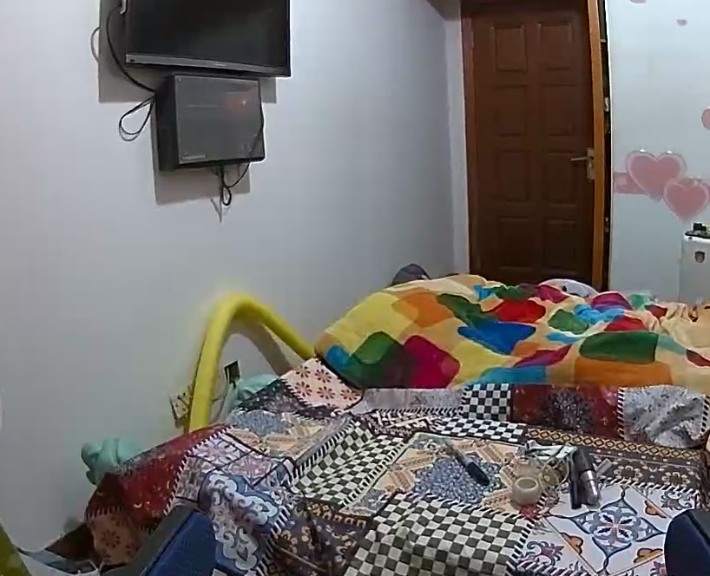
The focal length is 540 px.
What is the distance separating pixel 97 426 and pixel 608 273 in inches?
88.43

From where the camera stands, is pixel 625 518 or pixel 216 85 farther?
pixel 216 85

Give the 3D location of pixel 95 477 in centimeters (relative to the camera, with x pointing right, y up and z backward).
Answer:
(-66.0, -43.6, -115.6)

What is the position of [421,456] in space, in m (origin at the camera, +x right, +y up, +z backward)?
(0.099, -0.258, -0.787)

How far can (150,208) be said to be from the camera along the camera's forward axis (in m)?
1.51

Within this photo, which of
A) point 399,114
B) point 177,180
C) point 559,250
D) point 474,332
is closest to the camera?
point 474,332

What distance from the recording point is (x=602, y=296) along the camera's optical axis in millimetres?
1490

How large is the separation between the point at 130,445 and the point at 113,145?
0.81 meters

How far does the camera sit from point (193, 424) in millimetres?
1536

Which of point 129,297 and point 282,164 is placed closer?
point 129,297

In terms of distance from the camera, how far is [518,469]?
0.71m

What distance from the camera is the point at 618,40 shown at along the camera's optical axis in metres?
2.12

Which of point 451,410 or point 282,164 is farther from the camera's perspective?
point 282,164

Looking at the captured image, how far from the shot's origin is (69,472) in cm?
125.4

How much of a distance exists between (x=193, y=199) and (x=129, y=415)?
0.69m

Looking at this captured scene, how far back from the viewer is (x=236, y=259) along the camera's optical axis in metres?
1.83

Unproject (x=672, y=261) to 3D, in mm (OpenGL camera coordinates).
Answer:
(1466, 166, -2193)

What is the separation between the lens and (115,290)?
141.6 cm

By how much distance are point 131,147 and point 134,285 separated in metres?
0.40

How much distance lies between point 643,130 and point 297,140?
5.087 ft

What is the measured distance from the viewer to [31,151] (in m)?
1.16

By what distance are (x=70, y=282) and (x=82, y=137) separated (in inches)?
15.17

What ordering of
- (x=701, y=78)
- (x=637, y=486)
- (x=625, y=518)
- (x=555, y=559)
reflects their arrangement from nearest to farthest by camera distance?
(x=555, y=559) → (x=625, y=518) → (x=637, y=486) → (x=701, y=78)
